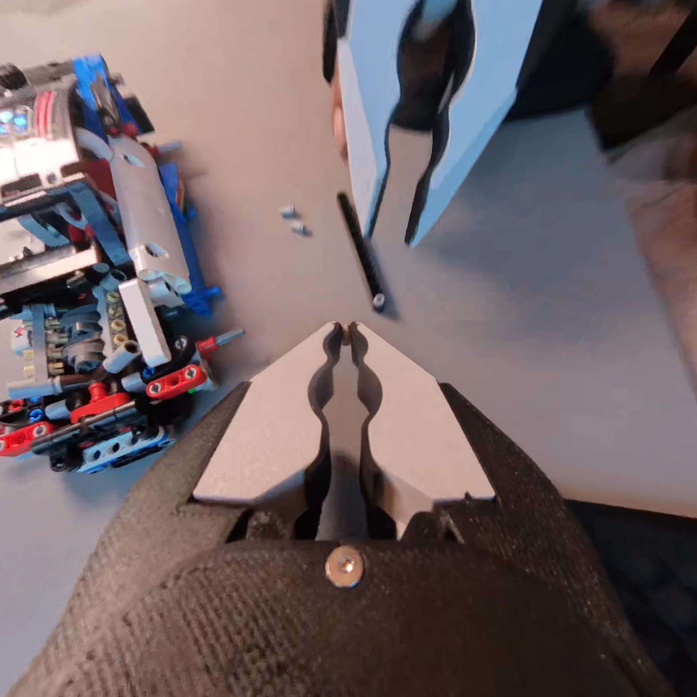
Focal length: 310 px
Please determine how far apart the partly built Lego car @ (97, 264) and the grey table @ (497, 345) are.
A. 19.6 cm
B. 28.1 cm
A
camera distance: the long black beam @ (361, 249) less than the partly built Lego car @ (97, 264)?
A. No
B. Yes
A
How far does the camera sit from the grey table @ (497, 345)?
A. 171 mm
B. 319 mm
A
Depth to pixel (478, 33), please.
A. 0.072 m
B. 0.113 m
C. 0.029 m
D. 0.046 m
B
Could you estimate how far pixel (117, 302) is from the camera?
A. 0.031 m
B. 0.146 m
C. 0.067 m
B
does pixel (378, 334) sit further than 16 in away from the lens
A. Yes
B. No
B
